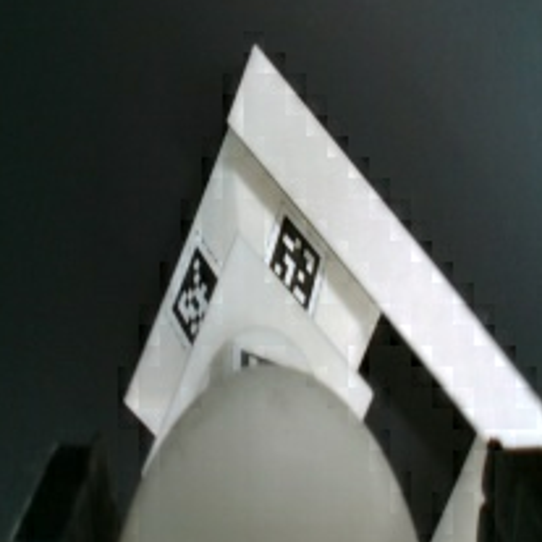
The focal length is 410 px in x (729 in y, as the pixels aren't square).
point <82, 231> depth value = 19.2 centimetres
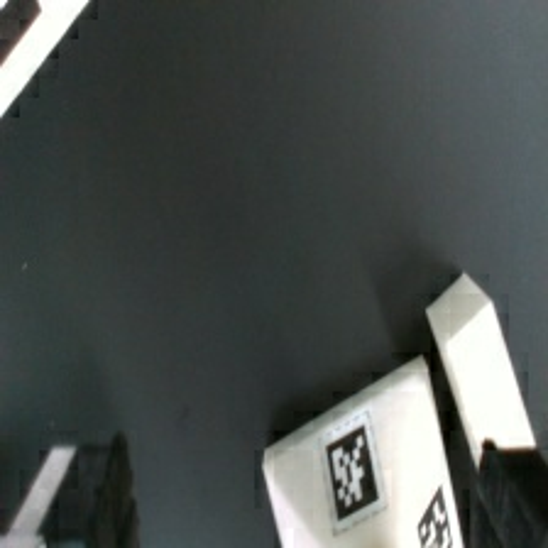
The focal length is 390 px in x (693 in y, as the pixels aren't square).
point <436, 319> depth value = 17.7 centimetres
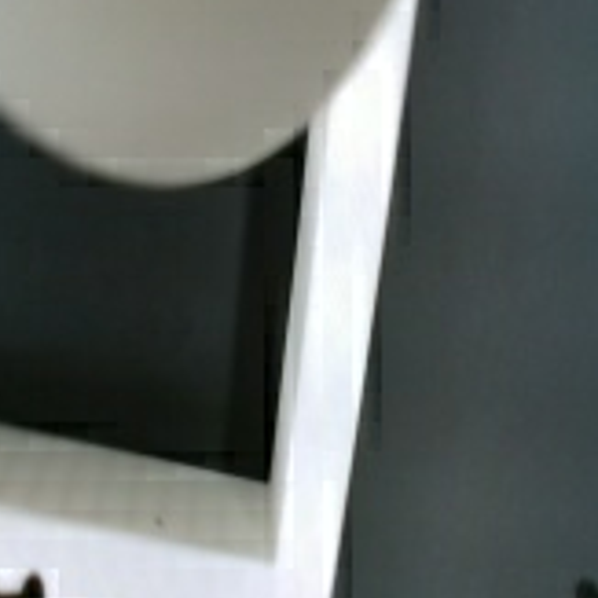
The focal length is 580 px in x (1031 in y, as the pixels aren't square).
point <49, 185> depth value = 18.3 centimetres
